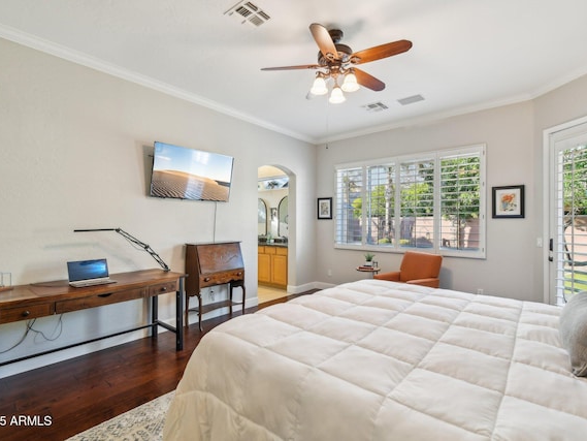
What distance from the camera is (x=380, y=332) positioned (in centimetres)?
156

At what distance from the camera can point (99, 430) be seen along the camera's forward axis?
1.95 meters

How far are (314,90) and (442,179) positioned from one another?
2.81 metres

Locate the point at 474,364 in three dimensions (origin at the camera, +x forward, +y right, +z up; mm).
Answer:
(1185, 743, -588)

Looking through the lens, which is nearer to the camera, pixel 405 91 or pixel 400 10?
pixel 400 10

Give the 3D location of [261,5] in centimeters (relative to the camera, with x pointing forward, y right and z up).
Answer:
(219, -23, 157)

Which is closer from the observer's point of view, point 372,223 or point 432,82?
point 432,82

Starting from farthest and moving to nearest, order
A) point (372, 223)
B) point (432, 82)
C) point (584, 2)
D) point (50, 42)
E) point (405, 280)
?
point (372, 223) → point (405, 280) → point (432, 82) → point (50, 42) → point (584, 2)

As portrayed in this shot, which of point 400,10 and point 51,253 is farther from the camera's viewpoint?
point 51,253

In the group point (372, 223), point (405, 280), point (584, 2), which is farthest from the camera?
point (372, 223)

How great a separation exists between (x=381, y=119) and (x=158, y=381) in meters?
4.37

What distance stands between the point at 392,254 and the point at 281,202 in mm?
3361

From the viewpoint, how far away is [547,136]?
3343 mm

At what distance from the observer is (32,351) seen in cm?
275

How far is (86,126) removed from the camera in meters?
3.05

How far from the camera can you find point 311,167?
5.76 m

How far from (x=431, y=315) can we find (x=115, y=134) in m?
3.43

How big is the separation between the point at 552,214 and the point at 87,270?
4886 mm

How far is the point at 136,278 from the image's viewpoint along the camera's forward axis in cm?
300

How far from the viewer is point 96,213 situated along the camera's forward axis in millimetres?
3110

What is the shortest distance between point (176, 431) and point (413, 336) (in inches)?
51.4

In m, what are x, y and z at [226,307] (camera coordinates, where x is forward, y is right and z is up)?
(4.23, -0.93, -1.22)

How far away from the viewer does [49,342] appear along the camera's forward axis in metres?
2.83
